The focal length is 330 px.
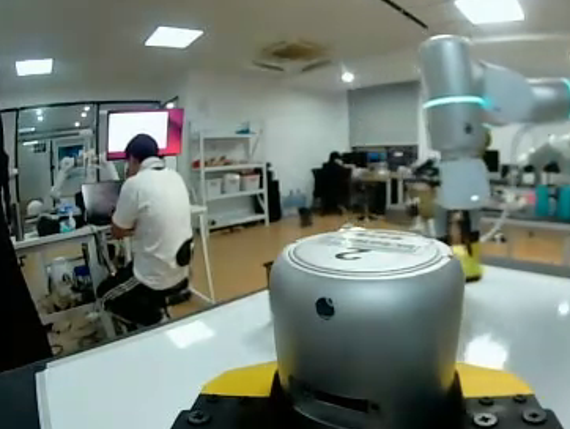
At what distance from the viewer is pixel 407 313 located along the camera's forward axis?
6.5 cm

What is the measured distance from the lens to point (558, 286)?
0.511 meters

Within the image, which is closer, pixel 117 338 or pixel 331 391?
pixel 331 391

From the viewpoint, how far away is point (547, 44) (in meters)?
2.696

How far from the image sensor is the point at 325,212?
6119 mm

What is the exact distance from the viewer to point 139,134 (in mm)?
1728

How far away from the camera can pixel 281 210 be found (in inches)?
230.96

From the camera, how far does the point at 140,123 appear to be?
7.414 feet

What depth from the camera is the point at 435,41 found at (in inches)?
17.18

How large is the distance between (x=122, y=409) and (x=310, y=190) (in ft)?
19.893

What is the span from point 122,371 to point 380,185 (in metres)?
5.664

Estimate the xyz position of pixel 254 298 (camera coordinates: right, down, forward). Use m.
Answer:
(-0.065, 0.163, 0.643)

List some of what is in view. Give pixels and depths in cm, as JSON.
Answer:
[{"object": "probe", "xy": [366, 401], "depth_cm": 6.8}]

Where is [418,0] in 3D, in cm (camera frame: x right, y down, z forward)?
(114.8, -211.5, 258.5)

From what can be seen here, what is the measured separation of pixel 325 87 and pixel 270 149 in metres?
1.702

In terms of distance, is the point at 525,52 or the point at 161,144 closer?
the point at 161,144

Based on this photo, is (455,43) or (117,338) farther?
(117,338)

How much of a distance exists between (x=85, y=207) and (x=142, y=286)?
805mm
